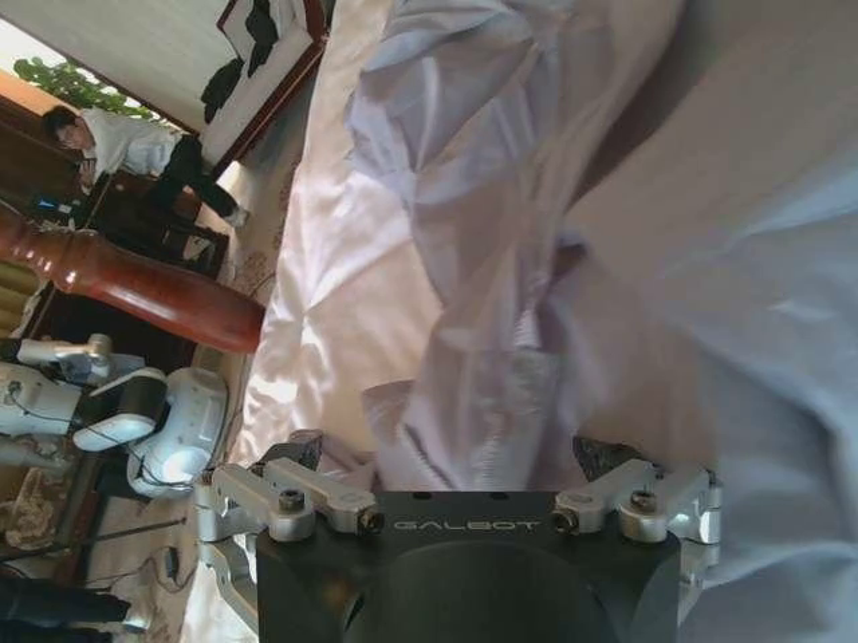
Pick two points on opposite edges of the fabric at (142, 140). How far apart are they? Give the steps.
Actual size: about 49.2 cm
Edges: (96, 143), (179, 138)
Size in pixels = sqrt((179 - 96)^2 + (143 - 138)^2) = 83 px
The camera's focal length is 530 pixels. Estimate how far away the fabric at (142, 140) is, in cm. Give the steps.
Depth = focal length * actual size / size in pixels = 530 * 49.2 / 83 = 314.2 cm
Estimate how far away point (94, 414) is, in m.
2.21
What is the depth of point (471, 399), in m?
0.23
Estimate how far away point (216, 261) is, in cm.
352.2
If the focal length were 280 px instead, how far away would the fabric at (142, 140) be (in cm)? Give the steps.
Depth = focal length * actual size / size in pixels = 280 * 49.2 / 83 = 166.0 cm
